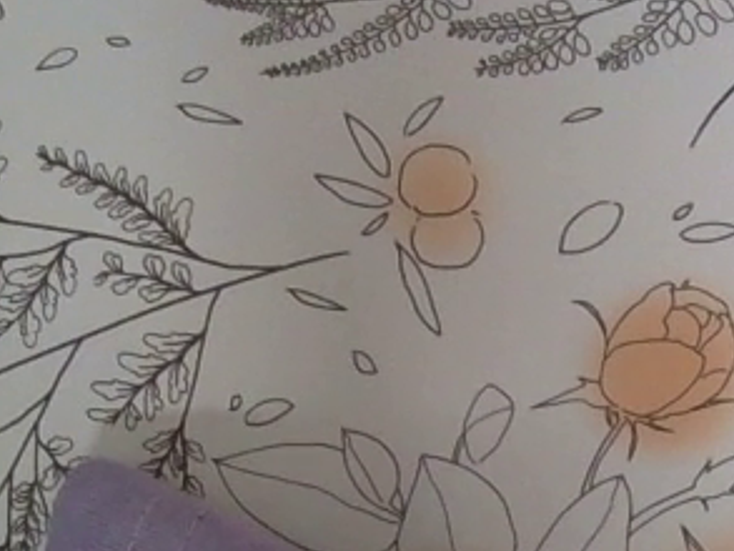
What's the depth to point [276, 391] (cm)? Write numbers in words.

thirteen centimetres

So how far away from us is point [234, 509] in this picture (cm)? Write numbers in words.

thirteen centimetres

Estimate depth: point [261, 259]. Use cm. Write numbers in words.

thirteen centimetres

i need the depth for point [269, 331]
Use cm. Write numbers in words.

thirteen centimetres

